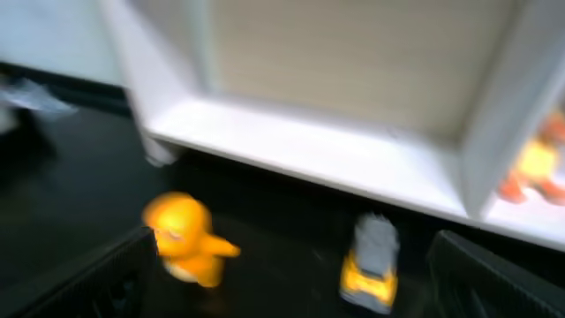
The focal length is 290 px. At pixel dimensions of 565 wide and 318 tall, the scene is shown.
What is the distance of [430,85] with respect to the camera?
45.5cm

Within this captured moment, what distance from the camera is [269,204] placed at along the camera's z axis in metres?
0.507

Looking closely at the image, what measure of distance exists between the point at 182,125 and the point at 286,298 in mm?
352

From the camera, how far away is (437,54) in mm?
425

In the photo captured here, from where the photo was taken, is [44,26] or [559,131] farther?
[44,26]

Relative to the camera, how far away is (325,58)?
497 mm

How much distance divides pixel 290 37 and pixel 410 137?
0.898 ft

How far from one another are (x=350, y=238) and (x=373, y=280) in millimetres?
105

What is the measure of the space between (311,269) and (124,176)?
0.406 metres

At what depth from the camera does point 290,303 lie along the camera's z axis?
368 millimetres

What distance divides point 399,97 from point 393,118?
0.139 ft

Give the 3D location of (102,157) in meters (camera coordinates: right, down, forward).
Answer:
(-0.372, -0.004, 0.610)

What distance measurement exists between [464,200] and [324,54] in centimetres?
31.3

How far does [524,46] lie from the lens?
1.044 ft

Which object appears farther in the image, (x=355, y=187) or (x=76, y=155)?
(x=76, y=155)

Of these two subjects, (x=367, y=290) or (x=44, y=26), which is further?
(x=44, y=26)

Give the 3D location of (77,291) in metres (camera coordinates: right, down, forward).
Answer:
(-0.045, 0.030, 0.065)

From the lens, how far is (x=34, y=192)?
0.525 m

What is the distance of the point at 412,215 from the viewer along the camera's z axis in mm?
487

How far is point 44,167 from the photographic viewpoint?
22.93 inches

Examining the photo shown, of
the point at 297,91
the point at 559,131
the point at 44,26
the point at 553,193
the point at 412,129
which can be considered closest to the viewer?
the point at 559,131

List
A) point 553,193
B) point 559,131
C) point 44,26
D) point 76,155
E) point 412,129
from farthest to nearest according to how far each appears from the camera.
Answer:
point 44,26
point 76,155
point 412,129
point 553,193
point 559,131

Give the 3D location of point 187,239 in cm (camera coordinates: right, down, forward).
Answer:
(-9.7, 8.7, 31.2)
